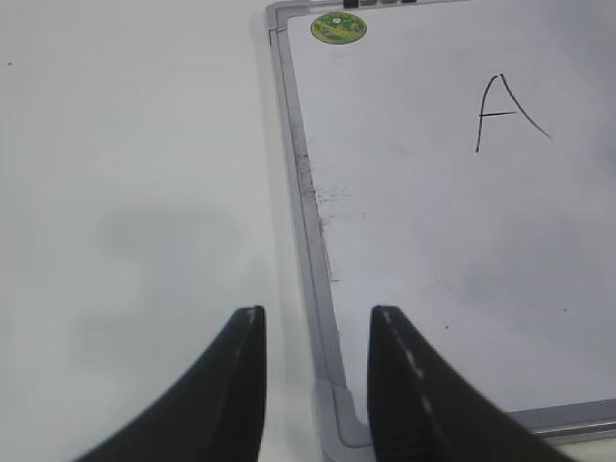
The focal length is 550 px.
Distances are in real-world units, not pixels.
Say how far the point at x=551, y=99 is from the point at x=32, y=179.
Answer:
About 43.1 cm.
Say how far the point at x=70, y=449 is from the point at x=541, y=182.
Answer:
About 35.8 cm.
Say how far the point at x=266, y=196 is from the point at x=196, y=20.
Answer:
About 25.1 cm.
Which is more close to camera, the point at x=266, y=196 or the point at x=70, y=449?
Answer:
The point at x=70, y=449.
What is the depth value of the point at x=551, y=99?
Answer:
About 46.9 cm.
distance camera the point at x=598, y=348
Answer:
About 33.4 cm.
